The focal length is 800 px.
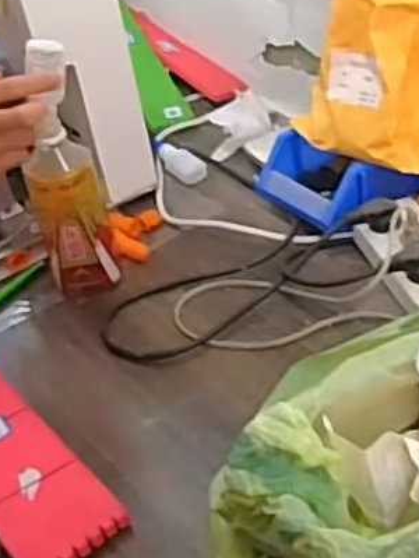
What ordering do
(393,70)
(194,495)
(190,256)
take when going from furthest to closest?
(190,256)
(393,70)
(194,495)

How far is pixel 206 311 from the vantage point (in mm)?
777

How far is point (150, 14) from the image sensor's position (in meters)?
1.253

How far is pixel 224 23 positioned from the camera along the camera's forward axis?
1.095 m

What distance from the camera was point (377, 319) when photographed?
0.725 meters

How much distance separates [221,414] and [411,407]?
0.176 metres

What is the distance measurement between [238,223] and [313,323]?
20.8cm

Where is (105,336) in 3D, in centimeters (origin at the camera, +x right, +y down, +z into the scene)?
(-9.9, 5.5, 77.3)

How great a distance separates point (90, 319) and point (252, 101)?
38.2cm

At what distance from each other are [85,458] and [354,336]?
0.843ft

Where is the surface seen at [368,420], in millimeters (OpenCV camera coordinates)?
(109, 96, 541)

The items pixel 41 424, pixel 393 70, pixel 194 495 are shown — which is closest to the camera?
pixel 194 495

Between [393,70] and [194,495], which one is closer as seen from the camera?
[194,495]

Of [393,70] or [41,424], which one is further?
[393,70]

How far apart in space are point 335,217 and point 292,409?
346 millimetres

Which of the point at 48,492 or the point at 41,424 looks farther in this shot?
the point at 41,424

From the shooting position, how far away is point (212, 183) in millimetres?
964

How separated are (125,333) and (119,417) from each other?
109mm

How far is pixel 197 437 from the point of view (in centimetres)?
65.9

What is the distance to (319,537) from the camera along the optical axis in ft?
1.417

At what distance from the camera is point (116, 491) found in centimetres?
62.5

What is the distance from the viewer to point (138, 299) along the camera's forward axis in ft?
2.661

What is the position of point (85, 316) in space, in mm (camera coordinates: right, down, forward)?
(-122, 37, 803)
